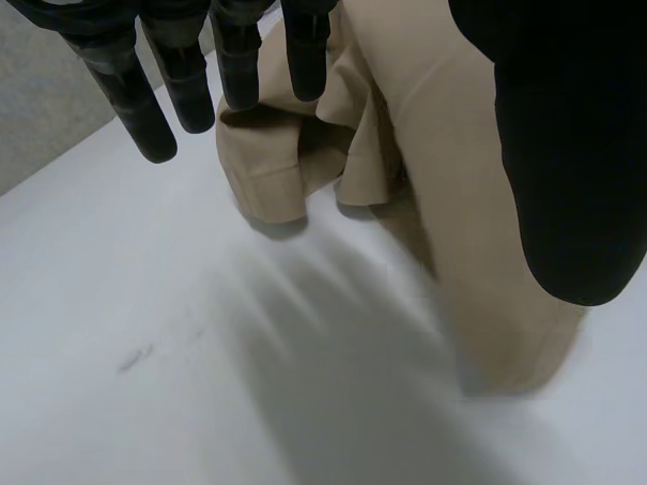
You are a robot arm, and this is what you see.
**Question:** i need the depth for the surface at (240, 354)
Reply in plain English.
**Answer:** Measured from the camera, the surface at (240, 354) is 24.0 centimeters away.

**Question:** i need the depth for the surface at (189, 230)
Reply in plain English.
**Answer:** Measured from the camera, the surface at (189, 230) is 35.6 centimeters away.

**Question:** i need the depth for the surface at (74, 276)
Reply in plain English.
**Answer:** Measured from the camera, the surface at (74, 276) is 38.5 centimeters away.

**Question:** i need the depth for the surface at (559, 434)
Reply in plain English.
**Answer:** Measured from the camera, the surface at (559, 434) is 16.6 centimeters away.

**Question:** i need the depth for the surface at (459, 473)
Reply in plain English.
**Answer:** Measured from the camera, the surface at (459, 473) is 16.7 centimeters away.

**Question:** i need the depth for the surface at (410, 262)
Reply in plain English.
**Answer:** Measured from the camera, the surface at (410, 262) is 24.1 centimeters away.

